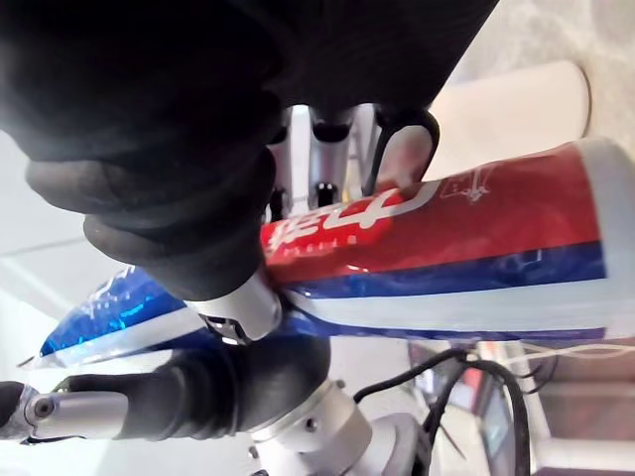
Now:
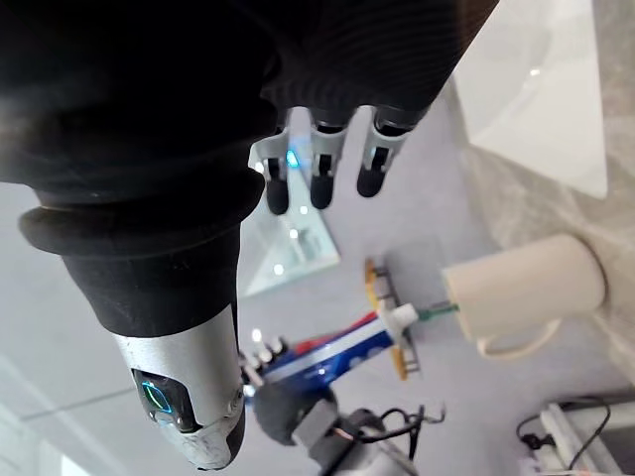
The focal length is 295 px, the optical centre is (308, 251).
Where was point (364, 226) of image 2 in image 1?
hidden
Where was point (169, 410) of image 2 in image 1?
on the gripper
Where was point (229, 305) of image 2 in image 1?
on the gripper
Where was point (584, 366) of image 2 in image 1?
hidden
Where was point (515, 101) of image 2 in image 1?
out of view
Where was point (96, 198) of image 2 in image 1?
on the gripper
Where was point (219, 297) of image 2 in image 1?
on the gripper
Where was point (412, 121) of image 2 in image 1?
on the gripper
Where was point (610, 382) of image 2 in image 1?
hidden
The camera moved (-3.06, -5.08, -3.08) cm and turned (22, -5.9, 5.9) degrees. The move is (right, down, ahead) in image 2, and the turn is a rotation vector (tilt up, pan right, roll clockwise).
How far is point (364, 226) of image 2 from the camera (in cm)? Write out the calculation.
Same point in image 1: hidden, so can't triangulate
Depth: about 66.2 cm
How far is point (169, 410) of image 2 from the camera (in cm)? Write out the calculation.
Same point in image 1: it moves with the camera, so can't triangulate
Depth: about 7.9 cm
